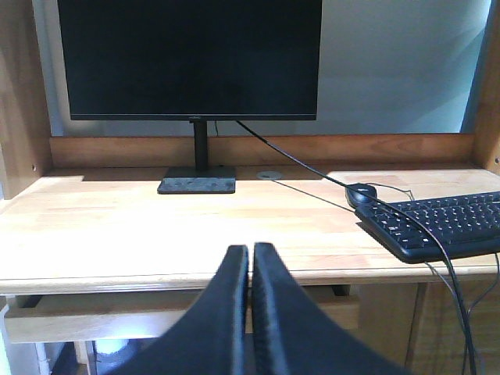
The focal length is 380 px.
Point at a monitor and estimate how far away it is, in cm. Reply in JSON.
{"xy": [191, 58], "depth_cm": 83.0}
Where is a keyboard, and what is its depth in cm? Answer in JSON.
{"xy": [437, 223], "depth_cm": 67.1}
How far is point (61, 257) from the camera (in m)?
0.595
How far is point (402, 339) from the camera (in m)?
0.681
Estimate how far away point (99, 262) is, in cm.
58.3
